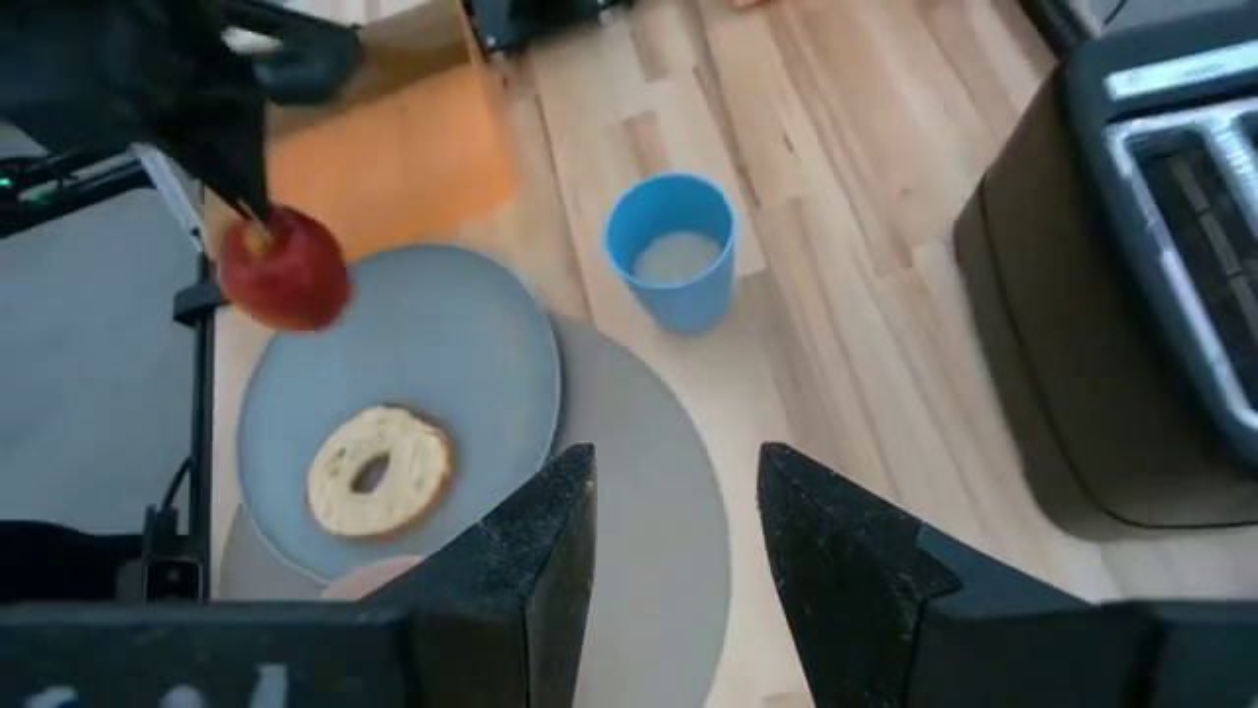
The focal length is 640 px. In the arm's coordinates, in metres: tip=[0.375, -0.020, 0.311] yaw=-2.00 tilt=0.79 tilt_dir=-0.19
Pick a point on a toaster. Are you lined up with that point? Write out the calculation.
Toaster: pixel (1107, 229)
Going straight down, the gripper lands at: (762, 583)
Offset right in the picture ≈ 0.166 m
Offset up in the picture ≈ 0.135 m
Picture right, in the arm's axes = (cos(yaw), sin(yaw)) = (cos(-2.00), sin(-2.00)) = (-0.416, -0.909)
Picture up, in the arm's axes = (-sin(yaw), cos(yaw)) = (0.909, -0.416)
Move = offset right * picture right + offset up * picture up = 0.166 * (-0.416, -0.909) + 0.135 * (0.909, -0.416) = (0.054, -0.207) m
Target = tip + move = (0.375, -0.020) + (0.054, -0.207) = (0.429, -0.227) m
Length of the move = sqrt(0.054^2 + (-0.207)^2) = 0.214 m
Lined up (within 0.02 m)? 0.214 >= 0.02, so no
